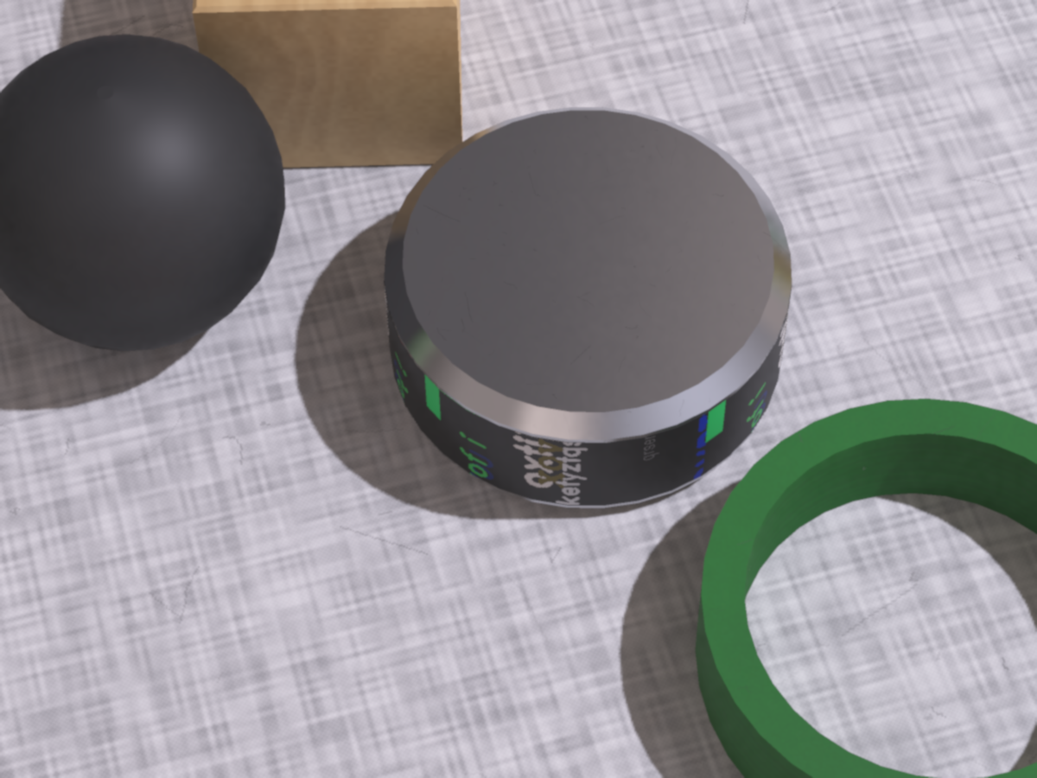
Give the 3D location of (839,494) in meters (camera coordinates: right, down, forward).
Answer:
(0.067, 0.022, 0.547)

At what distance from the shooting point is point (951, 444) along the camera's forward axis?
536 millimetres

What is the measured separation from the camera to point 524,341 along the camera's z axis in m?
0.532

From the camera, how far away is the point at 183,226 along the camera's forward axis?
0.527 metres

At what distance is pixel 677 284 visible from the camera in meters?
0.540

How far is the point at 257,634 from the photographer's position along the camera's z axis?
1.759ft

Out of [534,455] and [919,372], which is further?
[919,372]

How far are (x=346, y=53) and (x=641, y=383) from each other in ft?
0.336

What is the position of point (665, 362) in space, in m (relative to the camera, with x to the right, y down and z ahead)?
(0.030, -0.005, 0.530)

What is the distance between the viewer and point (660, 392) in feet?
1.725

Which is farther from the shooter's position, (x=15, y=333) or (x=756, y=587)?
(x=15, y=333)

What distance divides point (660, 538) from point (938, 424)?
6.2 centimetres

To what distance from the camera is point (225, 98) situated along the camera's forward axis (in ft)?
1.769

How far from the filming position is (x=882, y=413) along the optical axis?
536 millimetres

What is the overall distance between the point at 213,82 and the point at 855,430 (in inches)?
5.88

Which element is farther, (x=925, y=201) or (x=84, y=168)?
(x=925, y=201)

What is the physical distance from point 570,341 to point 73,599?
0.379ft

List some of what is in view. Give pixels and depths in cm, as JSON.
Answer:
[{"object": "can", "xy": [587, 306], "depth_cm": 53.7}]
